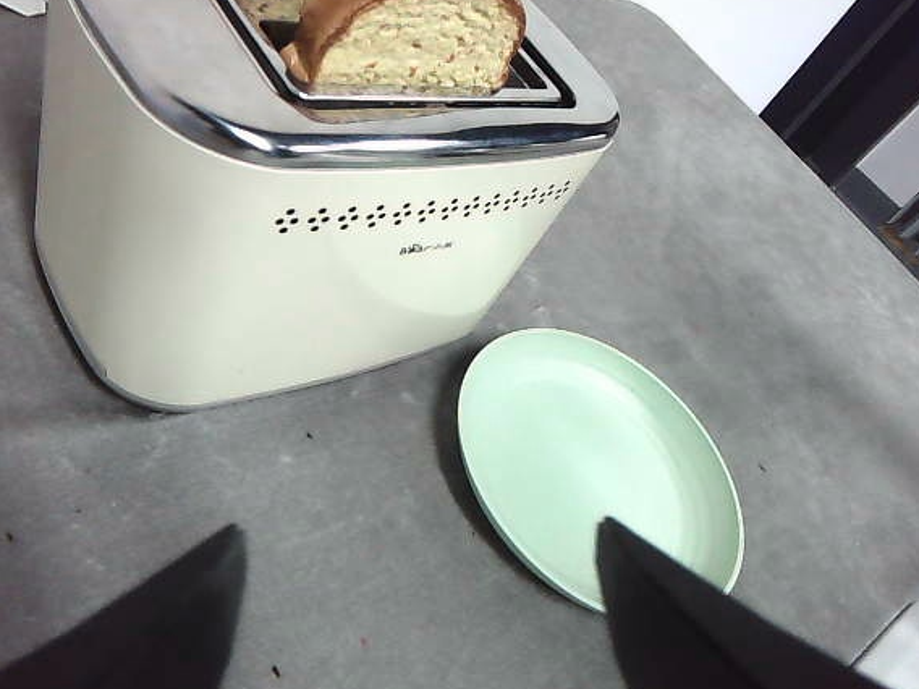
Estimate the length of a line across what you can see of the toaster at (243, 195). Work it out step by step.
Actual size ≈ 25.2 cm
Edge pixels: (39, 183), (556, 215)
Size in the image = √((556 − 39)² + (215 − 183)²) = 518 px
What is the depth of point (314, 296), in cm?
32.4
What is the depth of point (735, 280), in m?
0.714
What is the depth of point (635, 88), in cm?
89.9
